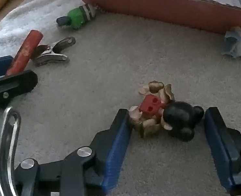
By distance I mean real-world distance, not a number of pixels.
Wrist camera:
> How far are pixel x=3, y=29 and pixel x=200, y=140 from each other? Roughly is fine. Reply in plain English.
About 30 centimeters.
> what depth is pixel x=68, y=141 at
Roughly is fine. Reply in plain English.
Approximately 14 centimeters.
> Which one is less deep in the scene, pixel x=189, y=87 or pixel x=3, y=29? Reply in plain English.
That would be pixel x=189, y=87.
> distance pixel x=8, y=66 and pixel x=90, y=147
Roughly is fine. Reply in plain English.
Roughly 15 centimeters in a straight line.
